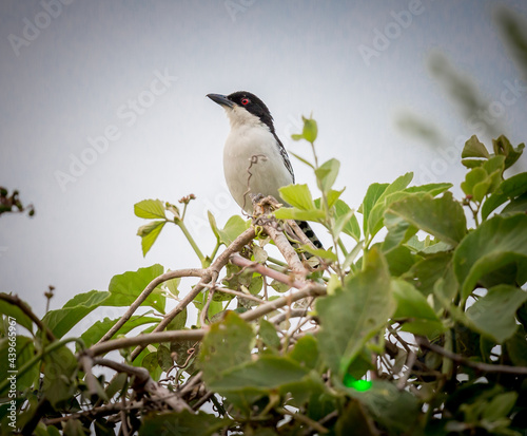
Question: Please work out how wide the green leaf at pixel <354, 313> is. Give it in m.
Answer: Approximately 0.048 metres.

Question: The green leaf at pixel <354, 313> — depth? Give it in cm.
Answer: Approximately 50.8 centimetres.

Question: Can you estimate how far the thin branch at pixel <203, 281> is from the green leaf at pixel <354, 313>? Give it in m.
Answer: Approximately 0.168 metres.

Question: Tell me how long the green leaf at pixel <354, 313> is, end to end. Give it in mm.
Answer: Approximately 87 millimetres.

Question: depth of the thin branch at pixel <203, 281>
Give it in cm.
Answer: Approximately 62.5 centimetres.

